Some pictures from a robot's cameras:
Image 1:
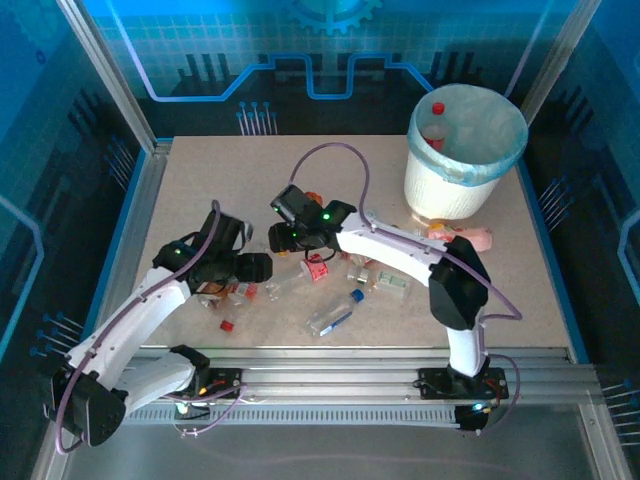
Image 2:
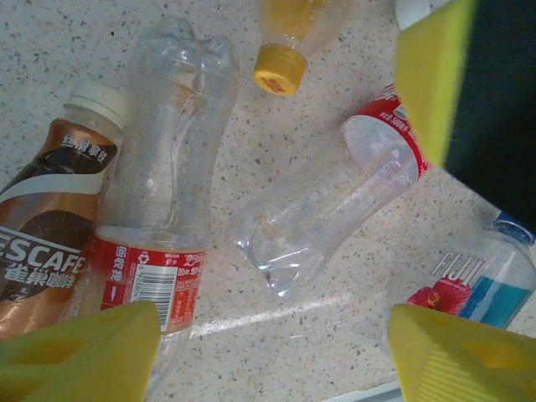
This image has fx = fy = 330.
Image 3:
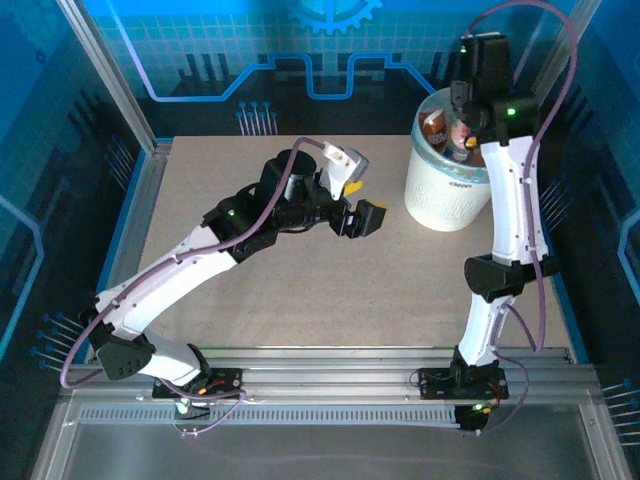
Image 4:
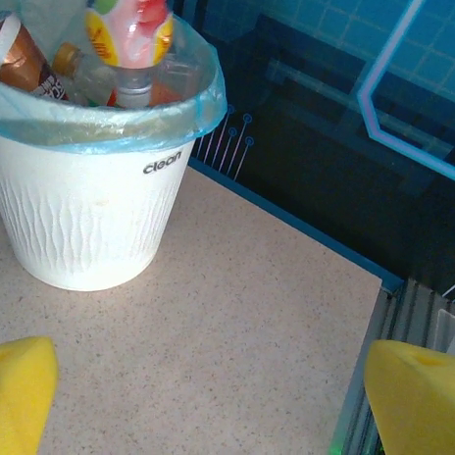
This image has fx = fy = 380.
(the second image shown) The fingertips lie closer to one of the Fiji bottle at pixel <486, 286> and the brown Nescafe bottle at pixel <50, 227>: the brown Nescafe bottle.
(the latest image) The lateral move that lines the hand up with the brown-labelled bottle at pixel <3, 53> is 170 mm left.
